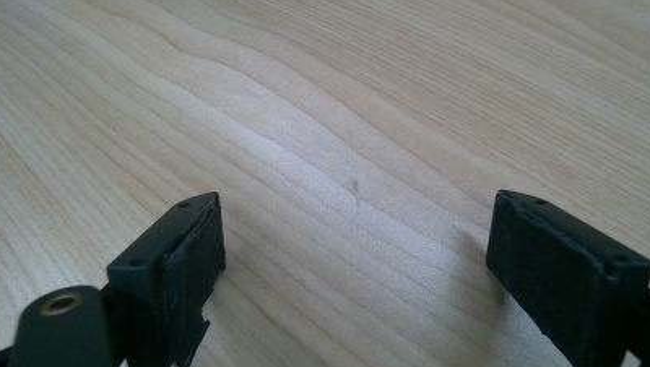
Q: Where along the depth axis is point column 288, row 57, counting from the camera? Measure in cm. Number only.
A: 14.5
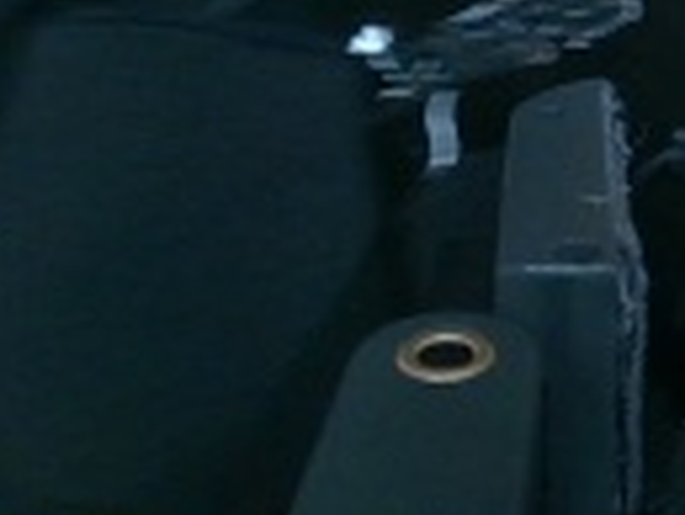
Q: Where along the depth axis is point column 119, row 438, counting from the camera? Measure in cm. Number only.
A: 10.3
